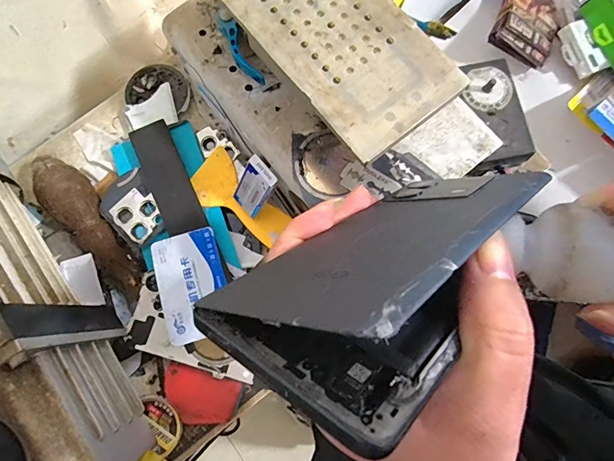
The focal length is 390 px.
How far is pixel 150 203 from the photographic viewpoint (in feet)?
1.082

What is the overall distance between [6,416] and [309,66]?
0.789ft

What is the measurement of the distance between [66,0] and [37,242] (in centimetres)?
21.9

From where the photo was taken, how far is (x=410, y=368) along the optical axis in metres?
0.115

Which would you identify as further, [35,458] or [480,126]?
[480,126]

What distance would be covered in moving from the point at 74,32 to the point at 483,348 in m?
0.426

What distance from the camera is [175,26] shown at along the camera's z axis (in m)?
0.299

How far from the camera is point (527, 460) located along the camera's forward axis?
0.938ft

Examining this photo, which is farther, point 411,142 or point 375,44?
point 411,142

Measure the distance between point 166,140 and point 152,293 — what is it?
132 mm

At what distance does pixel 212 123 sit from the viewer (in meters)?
0.363

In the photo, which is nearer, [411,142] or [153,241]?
[411,142]

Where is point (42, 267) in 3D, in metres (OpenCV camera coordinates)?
(-0.176, 0.024, 0.254)

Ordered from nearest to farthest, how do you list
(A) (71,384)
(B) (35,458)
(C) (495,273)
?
(C) (495,273) < (B) (35,458) < (A) (71,384)

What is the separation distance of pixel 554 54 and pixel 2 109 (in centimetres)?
90.9

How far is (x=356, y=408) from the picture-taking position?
0.334 feet

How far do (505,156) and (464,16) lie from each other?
2.054 feet

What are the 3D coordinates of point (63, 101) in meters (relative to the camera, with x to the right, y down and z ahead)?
(-0.262, -0.139, 0.412)

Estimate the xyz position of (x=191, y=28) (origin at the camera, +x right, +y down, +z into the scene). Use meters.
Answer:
(-0.088, -0.154, 0.296)

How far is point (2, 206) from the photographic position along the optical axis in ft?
0.833

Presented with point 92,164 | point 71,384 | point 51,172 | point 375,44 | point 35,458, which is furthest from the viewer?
point 92,164

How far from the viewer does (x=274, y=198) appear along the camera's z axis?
1.093 feet

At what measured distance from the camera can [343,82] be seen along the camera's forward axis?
0.230m
